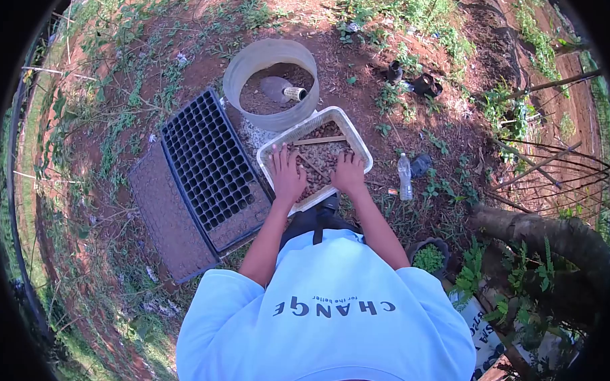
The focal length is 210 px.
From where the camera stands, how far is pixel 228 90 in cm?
47.3

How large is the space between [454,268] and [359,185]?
128.4 centimetres

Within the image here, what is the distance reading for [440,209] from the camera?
1.23 m

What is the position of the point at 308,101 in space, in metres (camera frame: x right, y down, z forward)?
(0.008, -0.230, 0.498)

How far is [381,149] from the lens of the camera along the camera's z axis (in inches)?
52.15

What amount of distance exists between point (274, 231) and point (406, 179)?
1.08m

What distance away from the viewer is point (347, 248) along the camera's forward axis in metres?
0.40

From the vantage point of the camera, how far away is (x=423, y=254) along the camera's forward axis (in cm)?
105.1

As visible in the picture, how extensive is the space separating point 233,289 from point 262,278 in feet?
0.32

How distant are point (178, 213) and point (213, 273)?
0.45 m

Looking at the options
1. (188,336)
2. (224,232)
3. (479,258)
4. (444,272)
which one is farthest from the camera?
(444,272)

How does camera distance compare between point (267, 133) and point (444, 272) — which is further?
point (444, 272)

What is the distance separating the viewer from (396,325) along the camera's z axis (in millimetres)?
191

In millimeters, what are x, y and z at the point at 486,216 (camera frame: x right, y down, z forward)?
(1204, 171, 964)

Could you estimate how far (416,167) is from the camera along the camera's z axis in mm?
1269

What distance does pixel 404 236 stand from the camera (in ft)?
4.19

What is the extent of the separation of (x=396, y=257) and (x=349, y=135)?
0.38 metres

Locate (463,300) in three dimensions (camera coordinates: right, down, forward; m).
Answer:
(0.902, 0.635, 0.782)

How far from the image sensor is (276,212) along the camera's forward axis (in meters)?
0.50

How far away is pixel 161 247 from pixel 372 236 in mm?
789

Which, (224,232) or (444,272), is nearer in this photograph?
(224,232)

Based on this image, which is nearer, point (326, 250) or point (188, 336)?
point (188, 336)

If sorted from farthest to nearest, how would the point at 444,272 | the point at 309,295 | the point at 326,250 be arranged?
the point at 444,272 → the point at 326,250 → the point at 309,295
